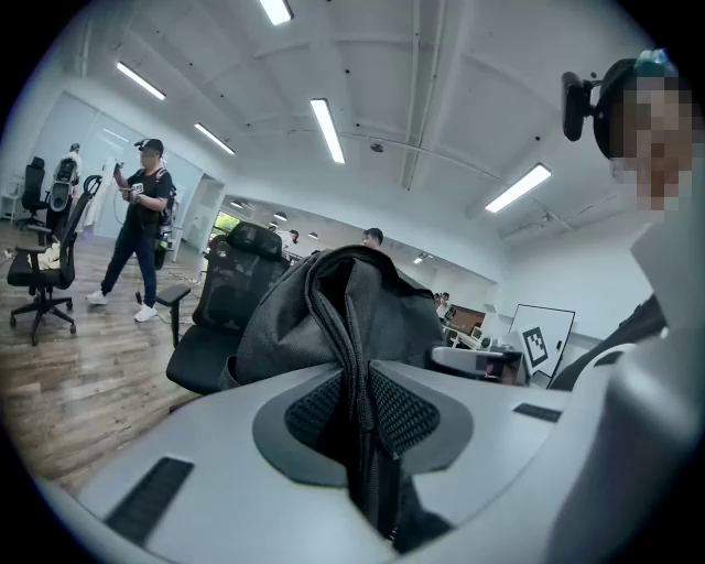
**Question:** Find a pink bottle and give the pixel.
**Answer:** I can't spot any pink bottle.

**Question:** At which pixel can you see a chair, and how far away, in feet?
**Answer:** [238, 296], 3.0 ft

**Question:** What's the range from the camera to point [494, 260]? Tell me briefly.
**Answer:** Estimated at 10.5 ft.

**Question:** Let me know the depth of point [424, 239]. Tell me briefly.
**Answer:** 11.4 ft or so.

